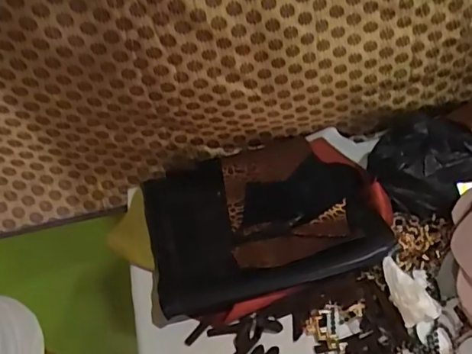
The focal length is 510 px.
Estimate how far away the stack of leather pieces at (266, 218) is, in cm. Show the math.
Edge pixels: (154, 269), (384, 192)
Real span: about 27.7 cm
Span in pixels = sqrt((384 - 154)^2 + (269 - 192)^2) = 243 px
Distance from the camera = focal length * real span / span in pixels = 510 * 27.7 / 243 = 58.1 cm
